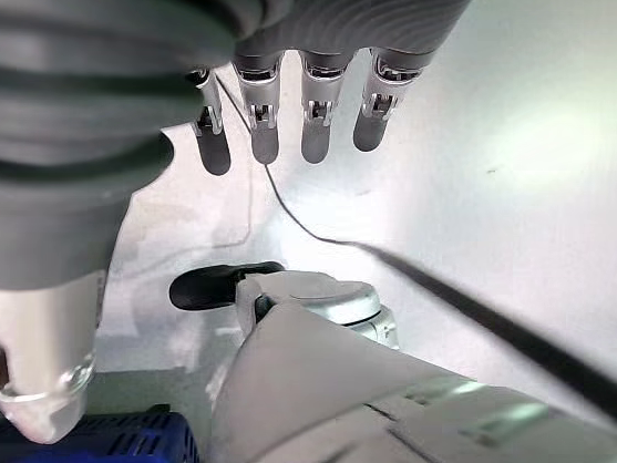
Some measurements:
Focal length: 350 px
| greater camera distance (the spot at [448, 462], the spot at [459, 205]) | spot at [459, 205] |
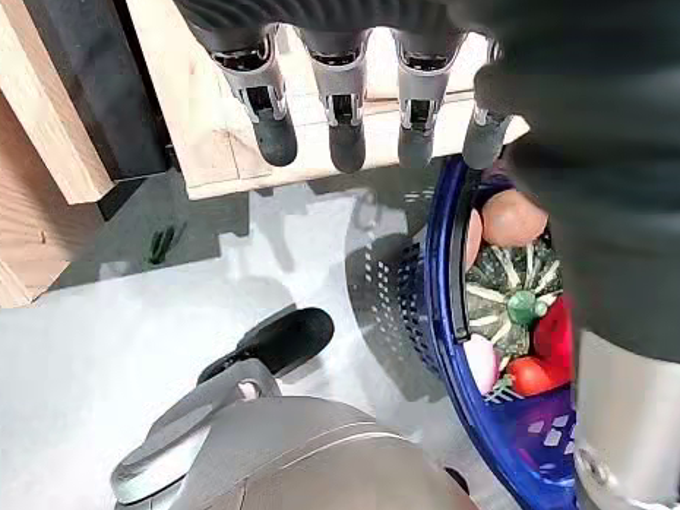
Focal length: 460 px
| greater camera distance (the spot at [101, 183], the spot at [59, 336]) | spot at [59, 336] |
